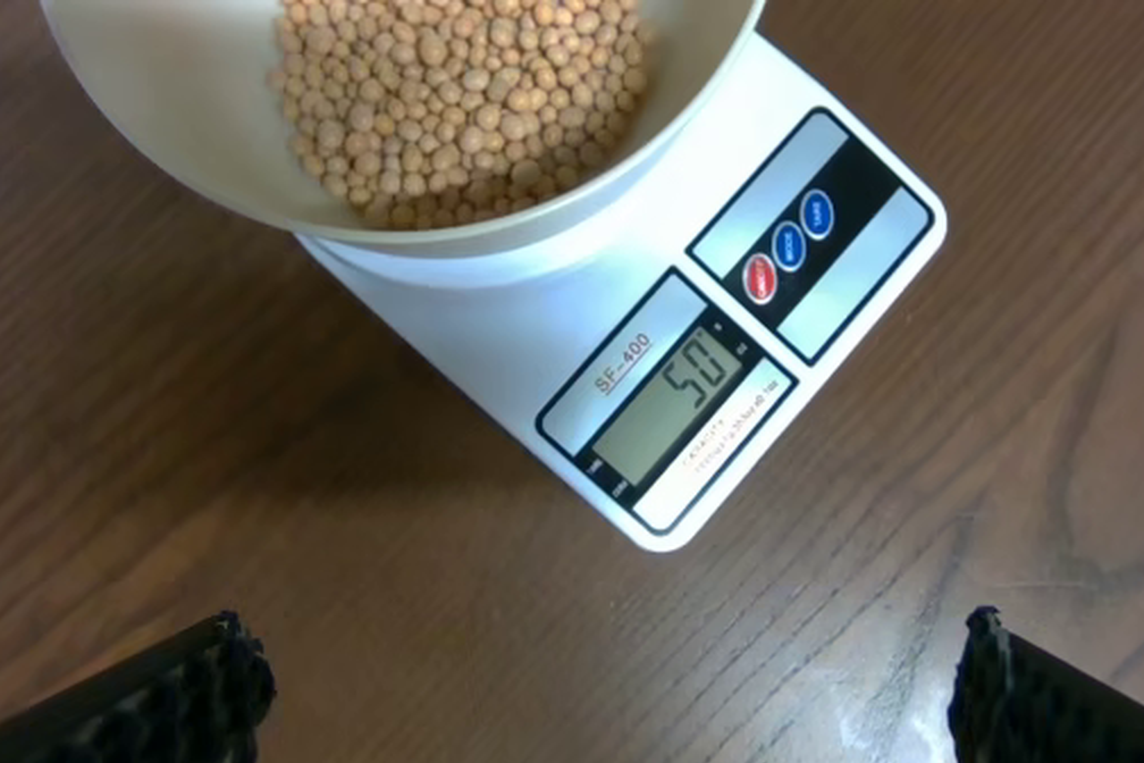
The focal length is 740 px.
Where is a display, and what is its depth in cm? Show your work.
Pixel: (693, 378)
Opposite edges: (614, 467), (722, 347)
Apparent size = √((722 − 614)² + (467 − 347)²) = 161 px
Real size ≈ 5.2 cm
Distance = focal length × real size / apparent size = 740 × 5.2 / 161 = 23.9 cm
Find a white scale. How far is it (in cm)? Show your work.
Pixel: (648, 359)
Opposite edges: (479, 406), (788, 61)
Apparent size = √((788 − 479)² + (406 − 61)²) = 463 px
Real size ≈ 15.4 cm
Distance = focal length × real size / apparent size = 740 × 15.4 / 463 = 24.6 cm
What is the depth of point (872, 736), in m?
0.243
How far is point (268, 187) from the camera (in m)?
0.194
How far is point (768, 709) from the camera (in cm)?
24.4
